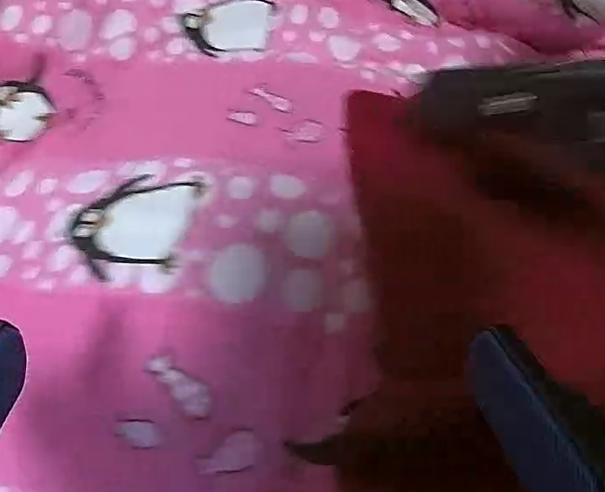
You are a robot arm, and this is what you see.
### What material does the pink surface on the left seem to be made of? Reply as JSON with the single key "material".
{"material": "fabric"}

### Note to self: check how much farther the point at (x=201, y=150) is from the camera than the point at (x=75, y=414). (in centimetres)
7

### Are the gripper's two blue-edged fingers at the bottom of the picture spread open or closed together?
Spread open

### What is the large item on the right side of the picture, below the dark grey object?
It is a dark red item that looks like a piece of cloth.

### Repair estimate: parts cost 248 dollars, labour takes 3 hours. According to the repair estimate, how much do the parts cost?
248 dollars

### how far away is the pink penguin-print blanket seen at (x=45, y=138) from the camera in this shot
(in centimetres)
23

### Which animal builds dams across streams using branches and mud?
The beaver

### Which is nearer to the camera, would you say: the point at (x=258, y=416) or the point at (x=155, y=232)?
point at (x=258, y=416)

